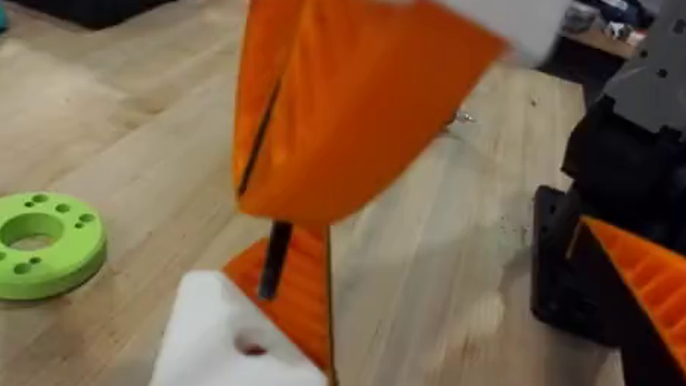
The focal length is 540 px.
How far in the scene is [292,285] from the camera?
0.168 meters

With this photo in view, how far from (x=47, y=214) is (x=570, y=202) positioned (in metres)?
0.402

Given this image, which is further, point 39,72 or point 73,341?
point 39,72

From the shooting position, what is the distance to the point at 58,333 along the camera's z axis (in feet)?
1.013

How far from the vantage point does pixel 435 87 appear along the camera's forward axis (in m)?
0.087

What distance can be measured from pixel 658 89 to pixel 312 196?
0.361 metres

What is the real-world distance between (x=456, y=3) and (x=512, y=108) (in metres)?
0.715

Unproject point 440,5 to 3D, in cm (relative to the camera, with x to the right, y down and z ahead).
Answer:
(1.3, -2.6, 7.6)

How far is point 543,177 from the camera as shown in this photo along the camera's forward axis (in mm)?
610

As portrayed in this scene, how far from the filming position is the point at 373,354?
35.3 cm

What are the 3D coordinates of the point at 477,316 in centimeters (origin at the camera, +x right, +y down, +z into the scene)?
(10.1, 9.3, 40.6)

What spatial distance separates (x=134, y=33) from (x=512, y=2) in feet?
2.233

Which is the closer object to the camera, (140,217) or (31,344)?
(31,344)

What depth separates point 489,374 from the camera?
14.26 inches

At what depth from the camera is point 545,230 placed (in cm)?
48.6

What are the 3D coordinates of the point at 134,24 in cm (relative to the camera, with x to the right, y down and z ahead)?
(-26.8, -21.7, 69.2)

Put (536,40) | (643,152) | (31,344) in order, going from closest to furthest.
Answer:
(536,40), (31,344), (643,152)

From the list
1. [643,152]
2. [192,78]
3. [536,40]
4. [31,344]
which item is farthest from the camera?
[192,78]

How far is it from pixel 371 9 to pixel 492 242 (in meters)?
0.432

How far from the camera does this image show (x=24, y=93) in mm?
505

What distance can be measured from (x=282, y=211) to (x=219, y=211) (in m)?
0.340

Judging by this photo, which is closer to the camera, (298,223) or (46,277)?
(298,223)

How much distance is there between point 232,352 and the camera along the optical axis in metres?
0.153
